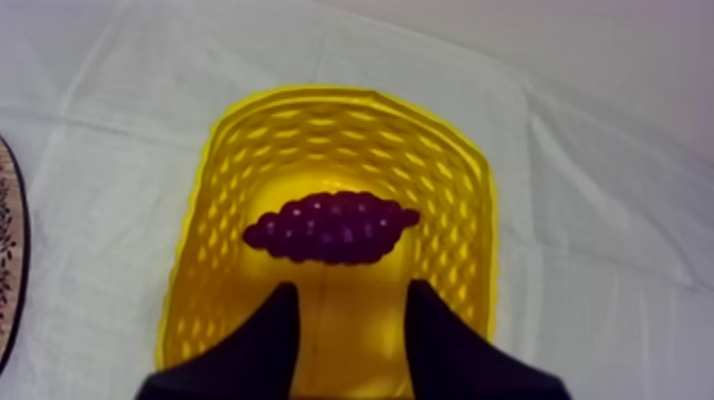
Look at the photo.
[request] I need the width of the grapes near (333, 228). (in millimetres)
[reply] My estimate is 48 mm.
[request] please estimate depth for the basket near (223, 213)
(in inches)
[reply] Around 10.0 in.
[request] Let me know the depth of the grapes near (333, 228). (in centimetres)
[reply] Close to 27.2 cm.
